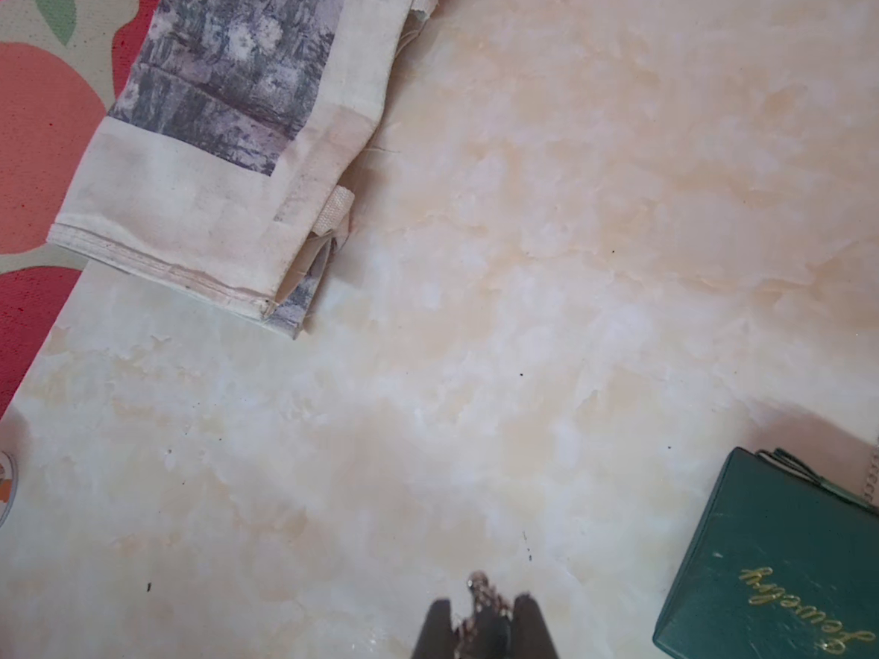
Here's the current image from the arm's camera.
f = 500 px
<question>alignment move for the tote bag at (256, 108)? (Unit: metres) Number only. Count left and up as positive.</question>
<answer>(+0.168, +0.069)</answer>
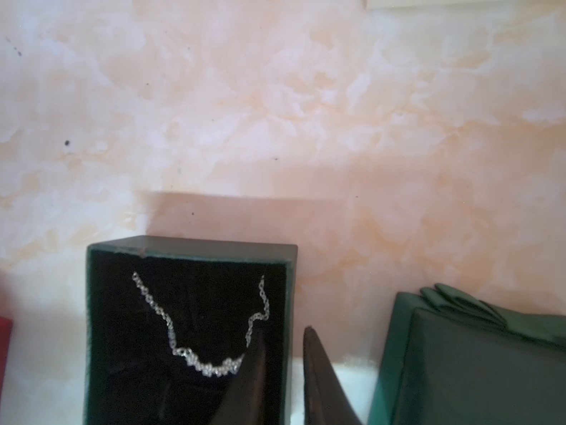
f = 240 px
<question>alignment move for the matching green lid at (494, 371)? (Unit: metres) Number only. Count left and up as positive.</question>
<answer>(-0.076, +0.000)</answer>
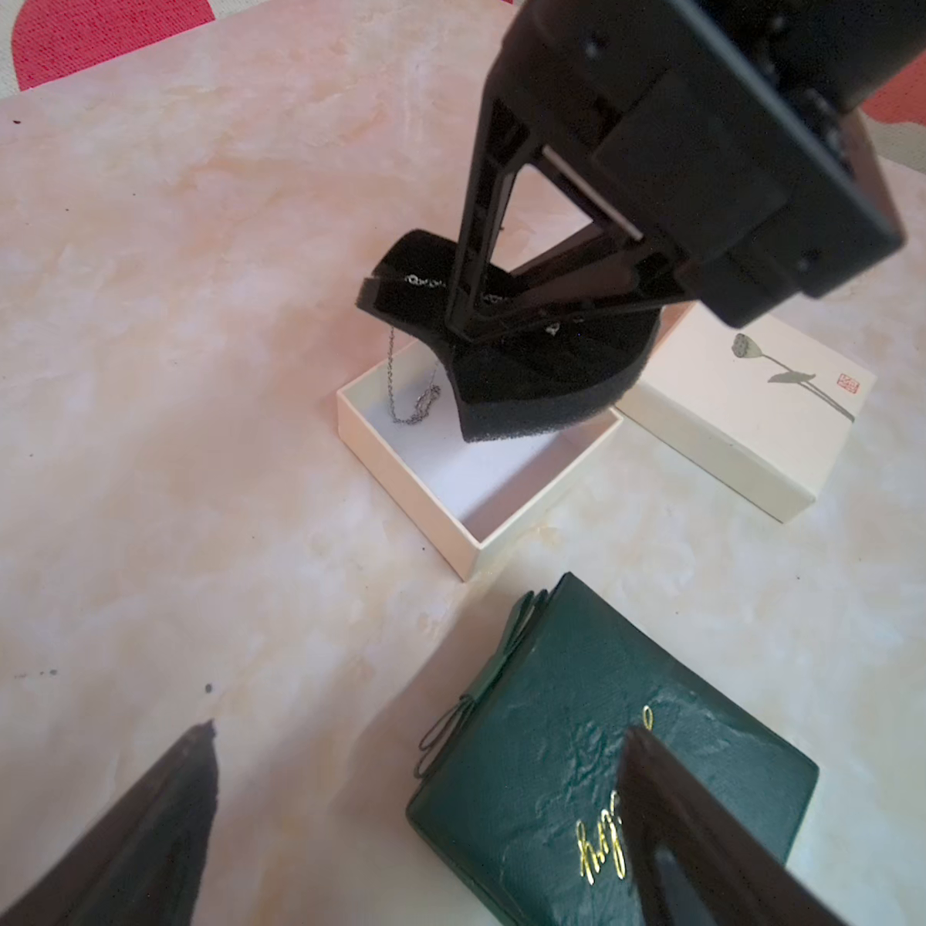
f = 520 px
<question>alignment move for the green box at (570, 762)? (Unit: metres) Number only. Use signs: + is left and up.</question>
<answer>(-0.041, -0.049)</answer>
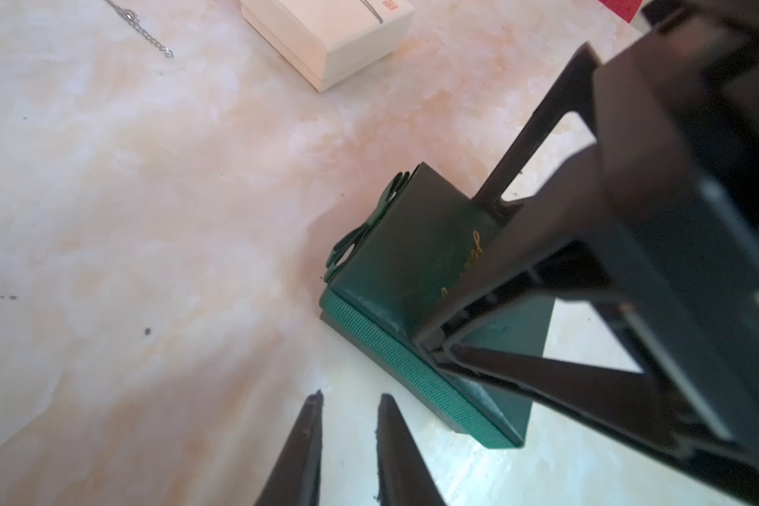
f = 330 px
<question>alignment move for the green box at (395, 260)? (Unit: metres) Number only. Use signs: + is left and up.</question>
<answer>(-0.017, +0.017)</answer>
